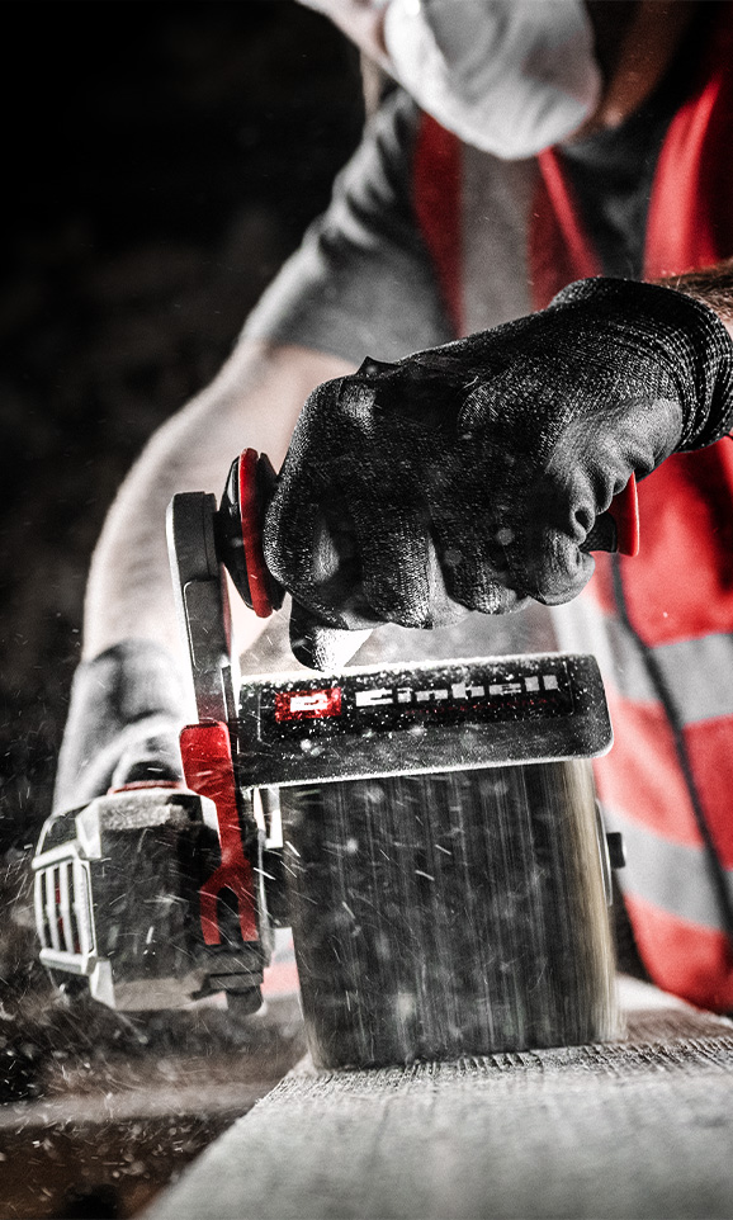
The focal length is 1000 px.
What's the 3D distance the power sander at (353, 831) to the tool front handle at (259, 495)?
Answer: 0.130 metres.
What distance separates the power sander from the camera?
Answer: 0.345 metres.
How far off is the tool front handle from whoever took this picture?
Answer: 0.379 metres.
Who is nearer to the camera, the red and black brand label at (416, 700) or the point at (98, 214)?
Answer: The red and black brand label at (416, 700).
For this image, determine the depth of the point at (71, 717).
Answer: 0.411 metres.
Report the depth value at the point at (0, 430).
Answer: 0.439 metres.
